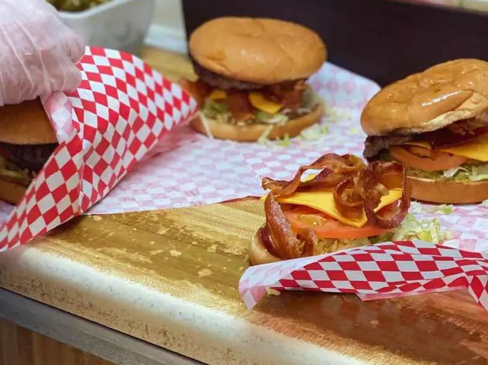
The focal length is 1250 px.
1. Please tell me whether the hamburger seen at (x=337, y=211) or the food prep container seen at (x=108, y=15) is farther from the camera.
The food prep container.
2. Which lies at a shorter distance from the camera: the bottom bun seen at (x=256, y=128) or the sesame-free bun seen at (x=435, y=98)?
The sesame-free bun.
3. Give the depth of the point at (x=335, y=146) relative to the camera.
Approx. 1.083 m.
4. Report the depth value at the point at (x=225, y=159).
Approx. 1.059 m.
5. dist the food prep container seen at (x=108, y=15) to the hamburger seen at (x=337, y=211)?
Approx. 0.435 m.
